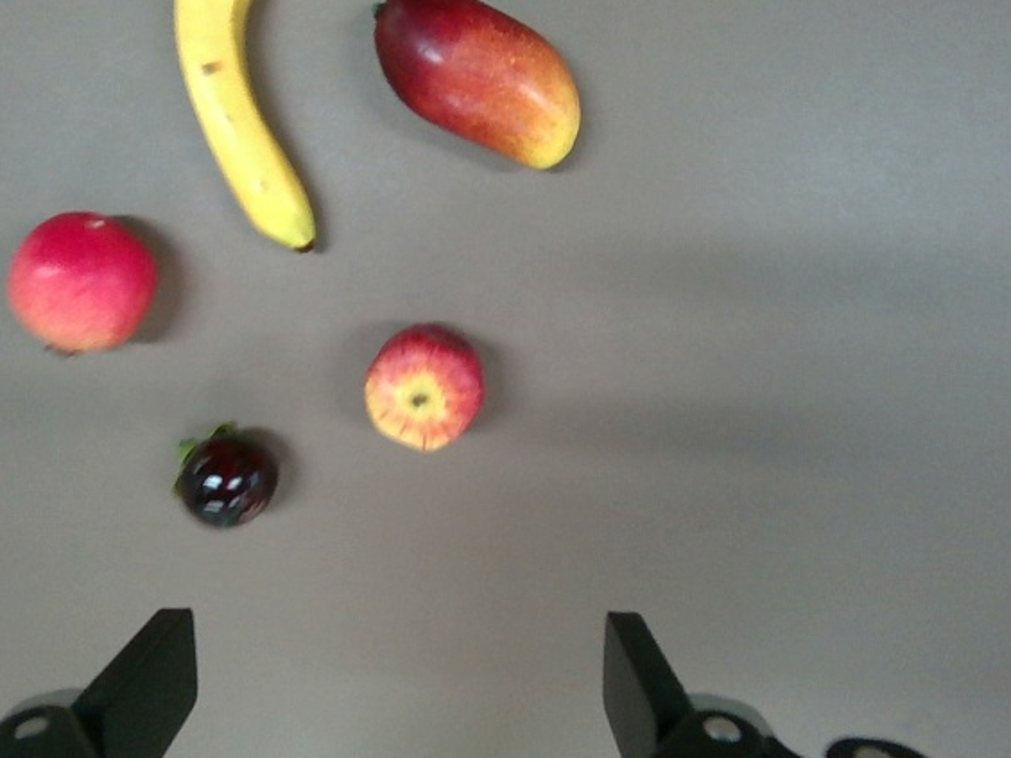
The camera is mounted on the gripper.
Question: Seen by the camera, which item is not farther left, the small dark cherry-like fruit seen at [228, 479] or the elongated red-yellow mango?
Answer: The elongated red-yellow mango

Question: Which direction, right or left, should a viewer glance to move from the small dark cherry-like fruit seen at [228, 479] over to the elongated red-yellow mango in this picture?
Answer: Right

Question: If pixels are streamed from the bottom row upward, does the long curved yellow banana arrive before the small dark cherry-like fruit seen at [228, 479]?
Answer: No

Question: If a pan meant to centre the long curved yellow banana went the right way but far too far, which edge of the view would the long curved yellow banana drift toward, left or right?
Answer: Right

